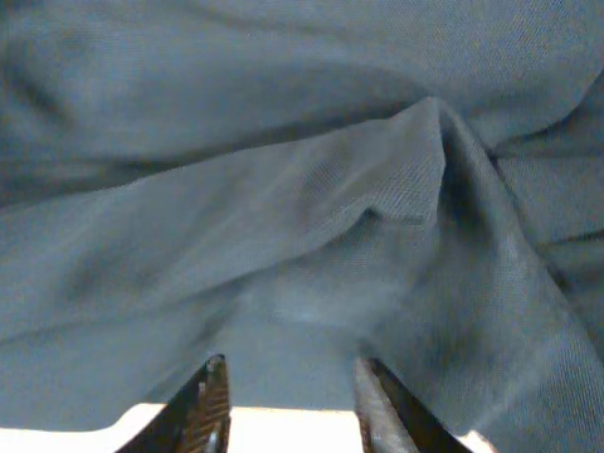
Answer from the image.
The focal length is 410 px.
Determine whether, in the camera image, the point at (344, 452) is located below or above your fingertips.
Below.

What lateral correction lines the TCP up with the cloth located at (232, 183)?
Left: 26 millimeters.

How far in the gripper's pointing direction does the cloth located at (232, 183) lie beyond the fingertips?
68 millimeters.

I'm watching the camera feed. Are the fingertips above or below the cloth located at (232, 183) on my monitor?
Below.

